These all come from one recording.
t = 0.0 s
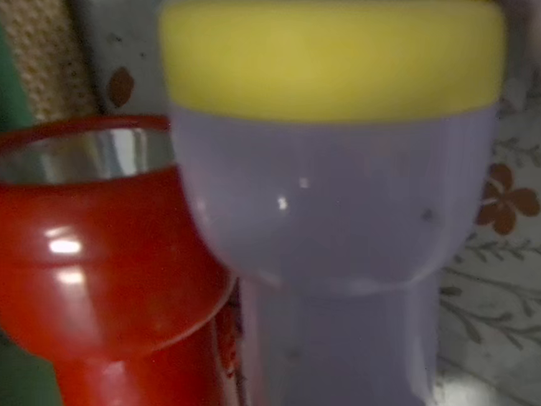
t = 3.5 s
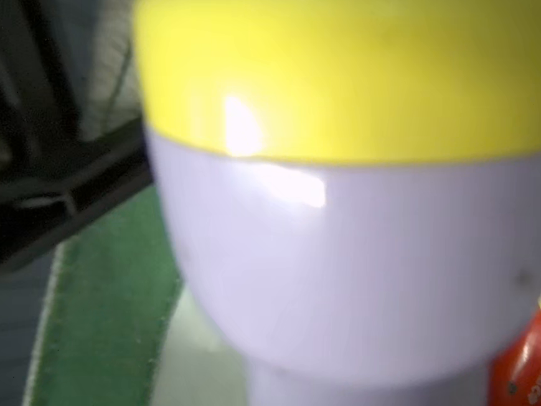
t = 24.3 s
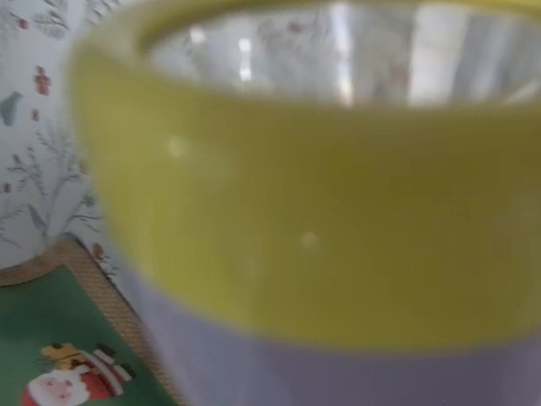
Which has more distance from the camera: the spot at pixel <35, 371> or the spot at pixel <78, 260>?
The spot at pixel <78, 260>.

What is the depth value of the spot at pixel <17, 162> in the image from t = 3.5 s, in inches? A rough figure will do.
Approximately 3 inches.

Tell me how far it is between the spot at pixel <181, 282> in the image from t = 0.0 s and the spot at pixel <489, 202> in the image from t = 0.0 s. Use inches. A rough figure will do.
Approximately 2 inches.

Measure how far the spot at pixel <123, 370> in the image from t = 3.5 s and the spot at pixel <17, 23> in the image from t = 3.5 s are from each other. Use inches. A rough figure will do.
Approximately 3 inches.

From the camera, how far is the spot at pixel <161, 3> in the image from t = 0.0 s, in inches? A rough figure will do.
Approximately 4 inches.

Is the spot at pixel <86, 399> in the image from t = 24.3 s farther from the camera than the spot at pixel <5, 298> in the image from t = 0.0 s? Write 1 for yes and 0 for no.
1

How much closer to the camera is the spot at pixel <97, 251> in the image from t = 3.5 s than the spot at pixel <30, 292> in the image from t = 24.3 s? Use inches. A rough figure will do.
7 inches.

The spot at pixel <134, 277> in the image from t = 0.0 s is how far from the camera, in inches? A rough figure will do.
Approximately 3 inches.

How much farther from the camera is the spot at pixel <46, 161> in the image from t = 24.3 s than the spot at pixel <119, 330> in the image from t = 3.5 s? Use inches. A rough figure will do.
8 inches.

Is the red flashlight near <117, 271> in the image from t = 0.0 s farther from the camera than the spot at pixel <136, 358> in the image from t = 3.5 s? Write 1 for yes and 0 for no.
0

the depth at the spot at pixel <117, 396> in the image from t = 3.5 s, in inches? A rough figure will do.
Approximately 5 inches.

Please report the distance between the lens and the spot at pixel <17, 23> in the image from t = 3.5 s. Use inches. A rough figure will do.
Approximately 3 inches.

